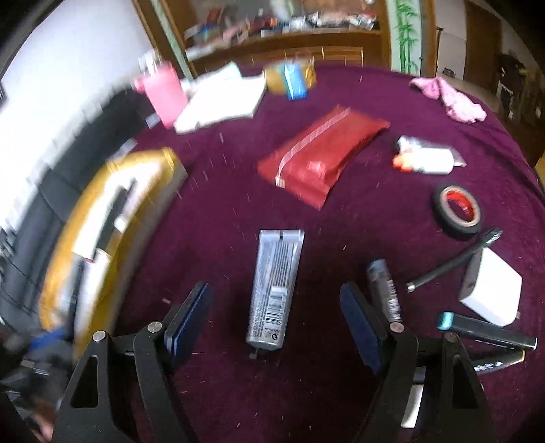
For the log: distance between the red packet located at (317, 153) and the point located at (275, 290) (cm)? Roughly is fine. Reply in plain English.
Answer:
It comes to 14 cm.
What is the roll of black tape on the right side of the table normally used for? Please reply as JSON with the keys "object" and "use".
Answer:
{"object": "roll of black tape", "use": "sticking or wrapping things"}
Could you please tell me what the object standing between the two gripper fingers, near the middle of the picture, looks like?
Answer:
It is a slim, grey, rectangular object with a patterned surface.
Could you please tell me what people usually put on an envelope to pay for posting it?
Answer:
A postage stamp
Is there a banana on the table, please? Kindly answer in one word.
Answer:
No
